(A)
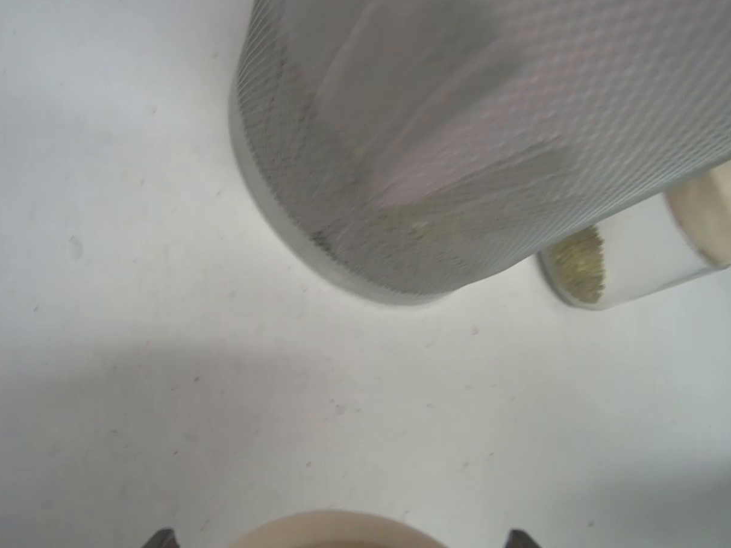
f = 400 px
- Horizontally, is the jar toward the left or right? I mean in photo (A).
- right
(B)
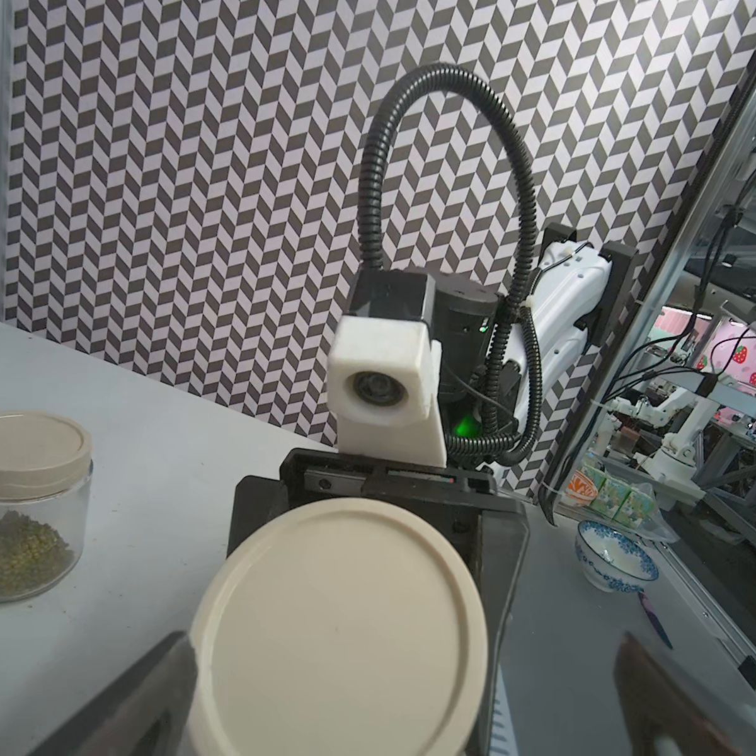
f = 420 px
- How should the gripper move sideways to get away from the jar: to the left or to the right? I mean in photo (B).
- right
